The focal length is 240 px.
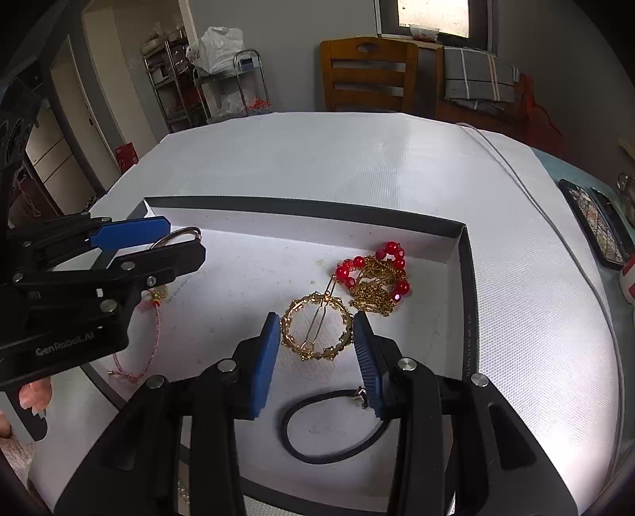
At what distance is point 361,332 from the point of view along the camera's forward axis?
0.102 m

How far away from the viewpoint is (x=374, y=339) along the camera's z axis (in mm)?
94

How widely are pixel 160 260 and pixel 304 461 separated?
128 mm

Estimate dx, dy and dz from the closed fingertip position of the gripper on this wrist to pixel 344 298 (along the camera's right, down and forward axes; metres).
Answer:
(0.019, -0.011, 0.030)

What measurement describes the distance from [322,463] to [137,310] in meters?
0.189

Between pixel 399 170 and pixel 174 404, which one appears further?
pixel 399 170

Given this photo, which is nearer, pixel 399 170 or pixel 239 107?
pixel 399 170

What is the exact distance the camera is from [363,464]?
9.4cm

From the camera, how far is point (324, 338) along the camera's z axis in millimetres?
136

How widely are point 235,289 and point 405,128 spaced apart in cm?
33.7

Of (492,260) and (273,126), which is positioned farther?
(273,126)

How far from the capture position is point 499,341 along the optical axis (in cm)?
12.4

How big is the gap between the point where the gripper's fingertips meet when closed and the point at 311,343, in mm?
11

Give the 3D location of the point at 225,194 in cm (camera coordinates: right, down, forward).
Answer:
(-10.2, -7.5, 25.9)

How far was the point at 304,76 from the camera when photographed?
3.003ft

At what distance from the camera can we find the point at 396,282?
15.6 centimetres

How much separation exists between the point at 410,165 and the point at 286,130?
0.686 feet

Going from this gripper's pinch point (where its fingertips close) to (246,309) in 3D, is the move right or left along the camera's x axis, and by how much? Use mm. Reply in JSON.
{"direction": "left", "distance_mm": 49}

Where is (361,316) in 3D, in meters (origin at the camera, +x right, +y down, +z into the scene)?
(0.023, 0.027, 0.113)

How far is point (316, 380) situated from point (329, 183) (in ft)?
0.619

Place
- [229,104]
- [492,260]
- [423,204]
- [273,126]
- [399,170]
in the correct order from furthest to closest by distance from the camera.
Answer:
[229,104]
[273,126]
[399,170]
[423,204]
[492,260]

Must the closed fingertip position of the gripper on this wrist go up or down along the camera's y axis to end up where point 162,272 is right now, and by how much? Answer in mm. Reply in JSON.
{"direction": "up", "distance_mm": 31}

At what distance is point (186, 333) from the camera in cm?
15.5

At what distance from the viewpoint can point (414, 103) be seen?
2.622ft

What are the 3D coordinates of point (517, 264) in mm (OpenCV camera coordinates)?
(174, 4, 156)

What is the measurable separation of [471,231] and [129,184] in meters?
0.531

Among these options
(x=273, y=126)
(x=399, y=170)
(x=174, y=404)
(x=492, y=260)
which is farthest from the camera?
(x=273, y=126)
